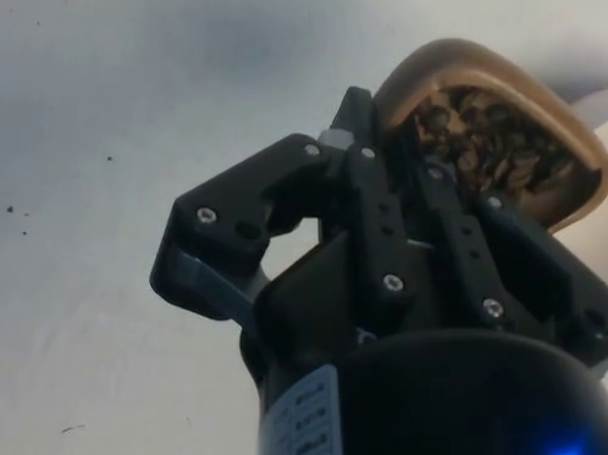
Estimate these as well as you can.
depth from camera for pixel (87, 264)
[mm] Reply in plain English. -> It's about 428 mm away.
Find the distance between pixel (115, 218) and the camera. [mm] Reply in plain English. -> It's 412 mm away.
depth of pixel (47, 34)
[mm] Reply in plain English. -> It's about 345 mm away.
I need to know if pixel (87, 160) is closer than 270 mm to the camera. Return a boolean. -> False
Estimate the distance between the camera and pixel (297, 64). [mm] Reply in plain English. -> Estimated at 374 mm.
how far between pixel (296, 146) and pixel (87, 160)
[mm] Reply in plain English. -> Close to 230 mm.
